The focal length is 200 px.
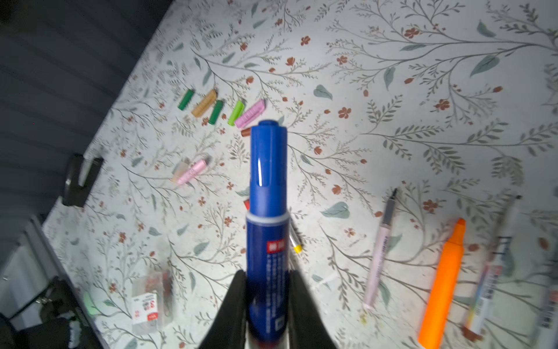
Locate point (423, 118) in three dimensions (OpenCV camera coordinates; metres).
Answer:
(0.185, -0.058, 0.233)

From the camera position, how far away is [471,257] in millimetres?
189

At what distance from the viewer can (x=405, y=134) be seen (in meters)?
0.24

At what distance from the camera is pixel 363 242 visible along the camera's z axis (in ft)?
0.73

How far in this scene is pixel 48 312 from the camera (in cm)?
35.8

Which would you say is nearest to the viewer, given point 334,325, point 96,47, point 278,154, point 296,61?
point 278,154

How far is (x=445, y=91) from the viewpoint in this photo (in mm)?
232

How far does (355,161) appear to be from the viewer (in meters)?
0.25

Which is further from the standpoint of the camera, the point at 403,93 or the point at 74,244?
the point at 74,244

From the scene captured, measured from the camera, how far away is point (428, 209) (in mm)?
210

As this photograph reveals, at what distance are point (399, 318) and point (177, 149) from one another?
0.39m

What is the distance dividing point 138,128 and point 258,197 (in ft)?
1.47

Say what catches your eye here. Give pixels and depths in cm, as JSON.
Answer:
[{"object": "uncapped pen", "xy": [379, 256], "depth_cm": 20.7}, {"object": "blue marker", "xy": [265, 242], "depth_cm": 7.4}, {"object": "blue cap", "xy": [268, 156], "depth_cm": 7.2}]

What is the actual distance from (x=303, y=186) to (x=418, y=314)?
0.550 feet

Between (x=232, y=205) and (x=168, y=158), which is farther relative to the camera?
(x=168, y=158)

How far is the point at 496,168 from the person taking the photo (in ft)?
0.65

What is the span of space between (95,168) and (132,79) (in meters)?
0.21

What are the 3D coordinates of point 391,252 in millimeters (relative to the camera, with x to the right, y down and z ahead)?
(134, 84, 212)
